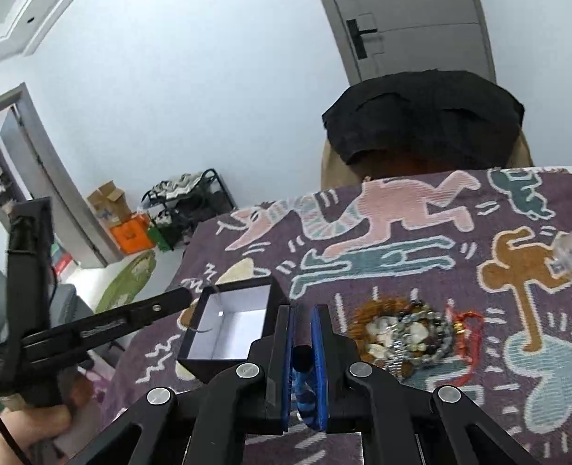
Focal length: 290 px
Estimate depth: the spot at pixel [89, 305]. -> 2096mm
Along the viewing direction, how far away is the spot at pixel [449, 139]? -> 524mm
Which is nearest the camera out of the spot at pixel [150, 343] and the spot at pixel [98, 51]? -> the spot at pixel [150, 343]
